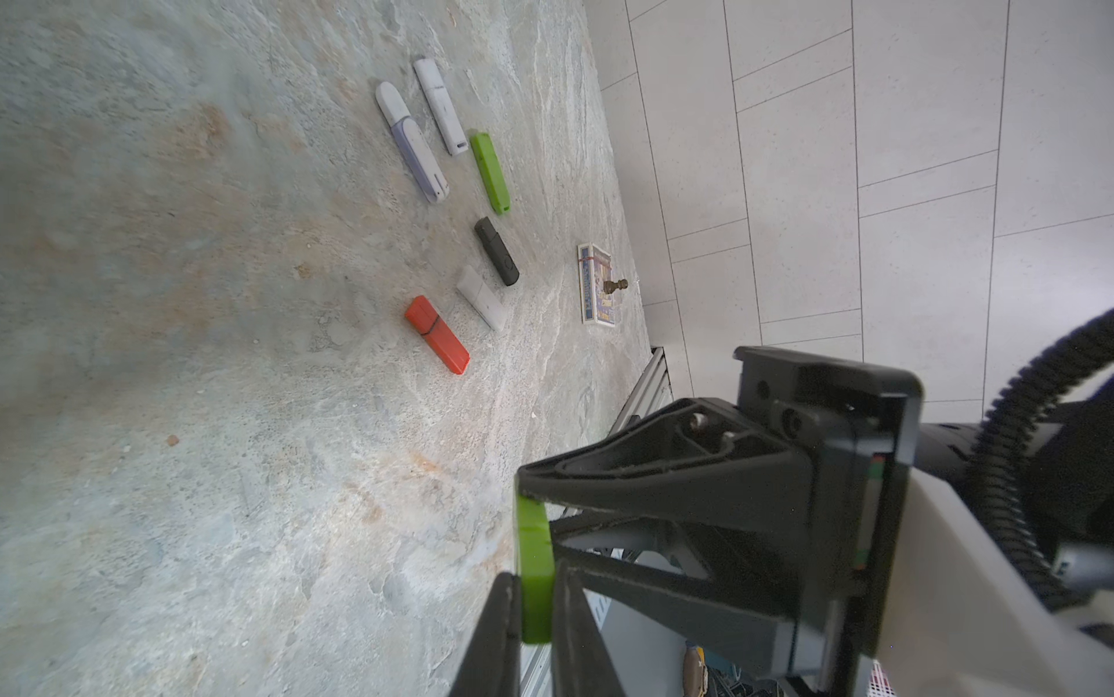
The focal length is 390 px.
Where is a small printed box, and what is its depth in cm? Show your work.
Location: (593, 259)
Opposite edges: (593, 244), (599, 323)
Size in pixels = √((599 − 593)² + (323 − 244)²) = 79 px
True size ≈ 8.6 cm
Depth = focal length × true size ÷ size in pixels = 390 × 8.6 ÷ 79 = 42.5 cm
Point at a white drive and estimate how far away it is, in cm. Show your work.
Location: (473, 288)
Opposite edges: (461, 274), (504, 323)
Size in pixels = √((504 − 461)² + (323 − 274)²) = 65 px
True size ≈ 5.1 cm
Depth = focal length × true size ÷ size in pixels = 390 × 5.1 ÷ 65 = 30.6 cm
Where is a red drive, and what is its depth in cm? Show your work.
Location: (423, 315)
Opposite edges: (411, 302), (466, 367)
Size in pixels = √((466 − 411)² + (367 − 302)²) = 85 px
True size ≈ 5.4 cm
Depth = focal length × true size ÷ size in pixels = 390 × 5.4 ÷ 85 = 24.8 cm
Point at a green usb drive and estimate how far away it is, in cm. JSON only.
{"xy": [481, 141], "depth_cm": 29.9}
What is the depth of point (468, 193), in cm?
29.3
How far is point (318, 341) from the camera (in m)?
0.189
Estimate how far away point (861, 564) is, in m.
0.111
